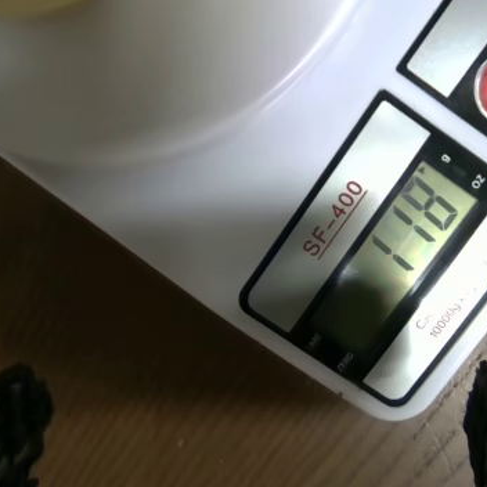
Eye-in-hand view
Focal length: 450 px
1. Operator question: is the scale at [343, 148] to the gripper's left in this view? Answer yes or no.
No
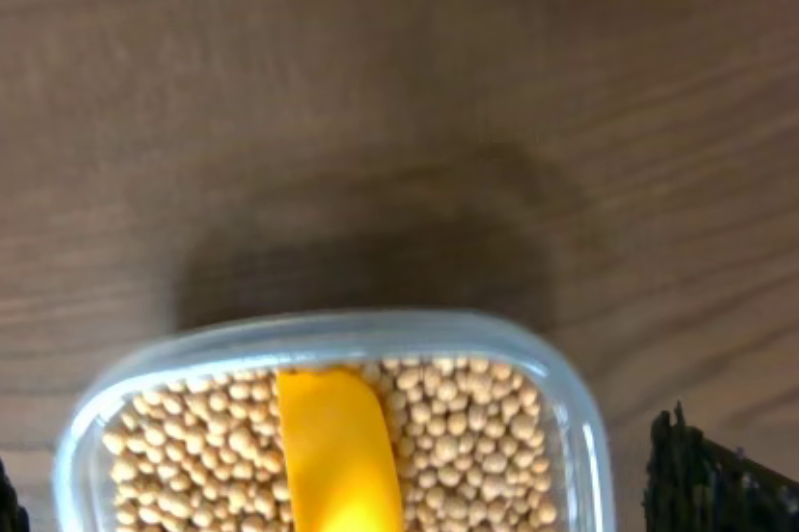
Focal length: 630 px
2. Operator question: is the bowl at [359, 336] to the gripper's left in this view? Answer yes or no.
No
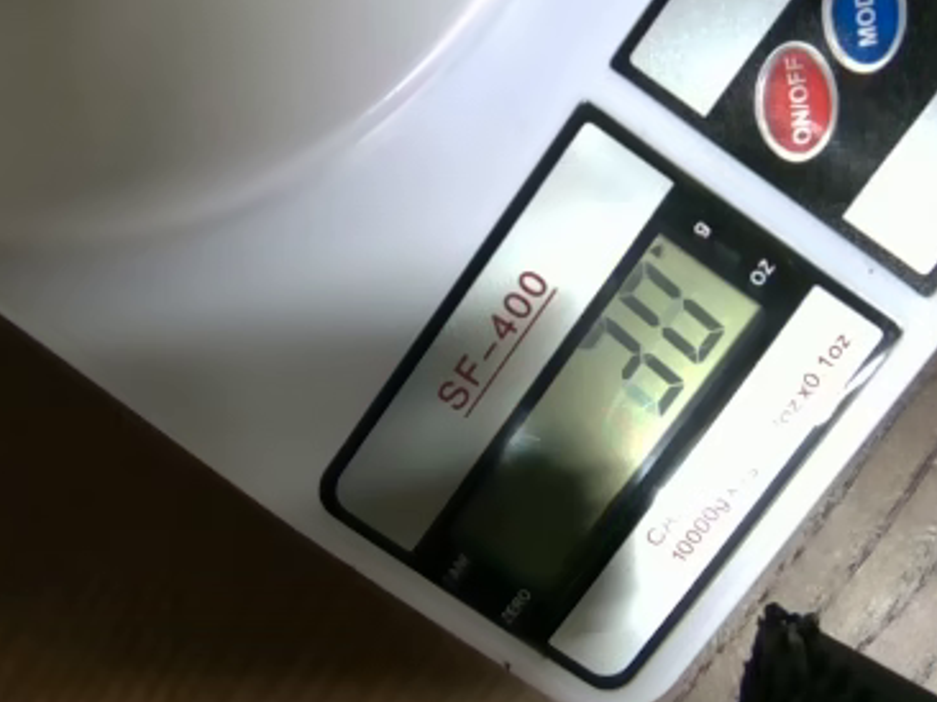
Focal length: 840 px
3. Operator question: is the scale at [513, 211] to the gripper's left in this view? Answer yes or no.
No
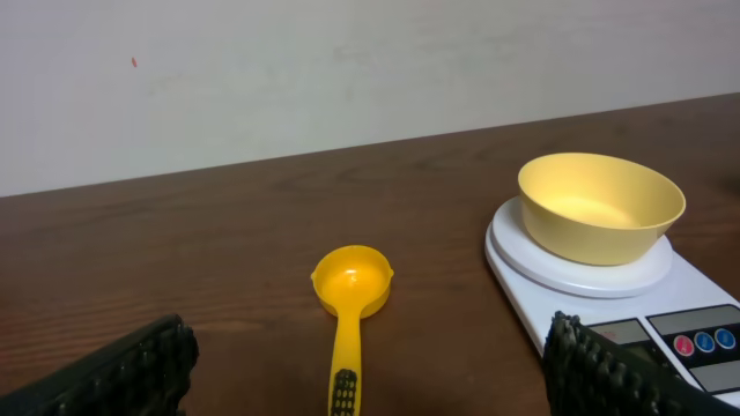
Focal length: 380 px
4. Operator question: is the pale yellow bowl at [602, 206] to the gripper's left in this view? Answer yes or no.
No
